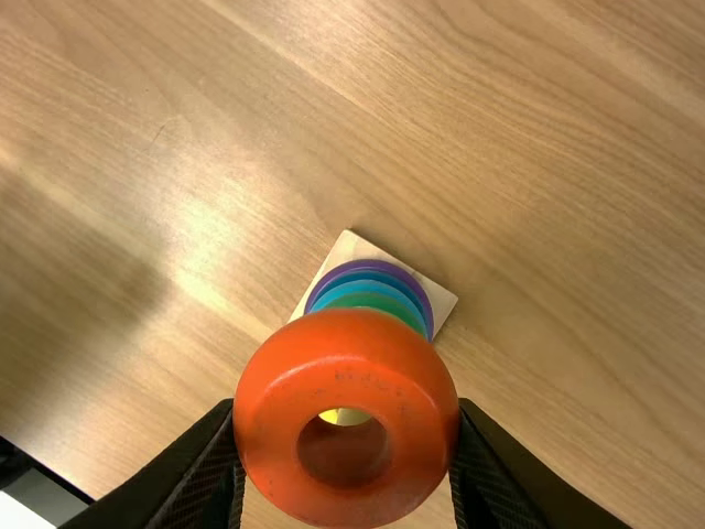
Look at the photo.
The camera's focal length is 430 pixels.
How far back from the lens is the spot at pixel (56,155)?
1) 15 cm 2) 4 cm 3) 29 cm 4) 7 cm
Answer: 3)
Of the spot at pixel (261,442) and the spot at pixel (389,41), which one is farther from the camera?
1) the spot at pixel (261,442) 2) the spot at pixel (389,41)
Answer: 2)
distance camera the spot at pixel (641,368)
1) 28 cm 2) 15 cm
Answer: 1)
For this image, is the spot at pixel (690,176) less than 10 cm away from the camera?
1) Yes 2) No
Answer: 2)
